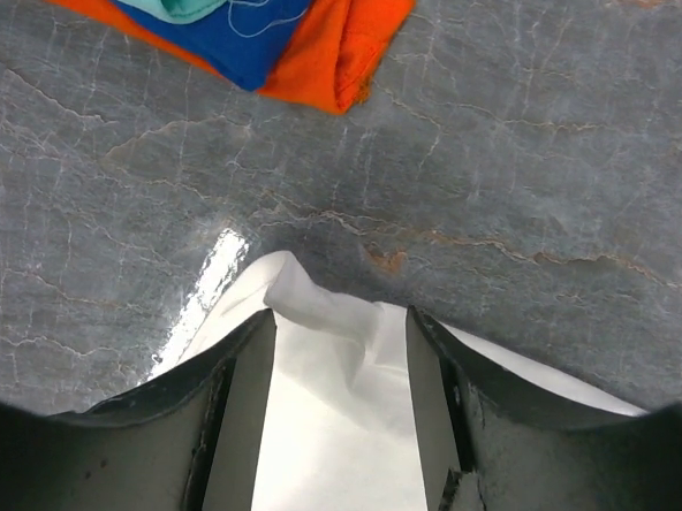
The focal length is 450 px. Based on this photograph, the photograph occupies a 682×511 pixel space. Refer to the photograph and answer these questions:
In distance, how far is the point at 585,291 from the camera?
0.206 meters

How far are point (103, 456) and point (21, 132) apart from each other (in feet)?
0.616

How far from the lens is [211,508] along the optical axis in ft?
0.262

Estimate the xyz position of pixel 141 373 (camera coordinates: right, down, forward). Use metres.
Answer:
(-0.087, 0.051, 0.194)

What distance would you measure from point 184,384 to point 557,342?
178mm

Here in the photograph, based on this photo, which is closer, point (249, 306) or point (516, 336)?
point (249, 306)

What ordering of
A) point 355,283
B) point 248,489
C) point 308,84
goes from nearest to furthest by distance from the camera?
point 248,489 < point 308,84 < point 355,283

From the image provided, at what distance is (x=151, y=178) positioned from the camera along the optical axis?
0.621ft

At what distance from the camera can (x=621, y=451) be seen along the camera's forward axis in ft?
0.126

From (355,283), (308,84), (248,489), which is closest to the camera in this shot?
(248,489)

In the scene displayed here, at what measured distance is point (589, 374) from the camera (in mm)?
209

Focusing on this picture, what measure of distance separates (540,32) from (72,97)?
0.200m

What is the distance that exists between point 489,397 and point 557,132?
0.535 ft

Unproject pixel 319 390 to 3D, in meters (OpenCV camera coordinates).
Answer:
(-0.009, 0.059, 0.197)

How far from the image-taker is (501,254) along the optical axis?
7.95 inches

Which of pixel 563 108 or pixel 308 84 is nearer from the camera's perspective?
pixel 308 84

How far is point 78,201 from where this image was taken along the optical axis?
188mm

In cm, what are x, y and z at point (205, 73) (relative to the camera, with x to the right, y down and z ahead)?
(-5.6, -7.6, 18.8)

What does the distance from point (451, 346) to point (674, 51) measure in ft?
0.633

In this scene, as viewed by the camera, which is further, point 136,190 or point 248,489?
point 136,190

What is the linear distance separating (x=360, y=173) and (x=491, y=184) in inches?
2.31

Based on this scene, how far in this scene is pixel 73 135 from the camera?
0.186 metres

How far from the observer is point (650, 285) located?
208mm
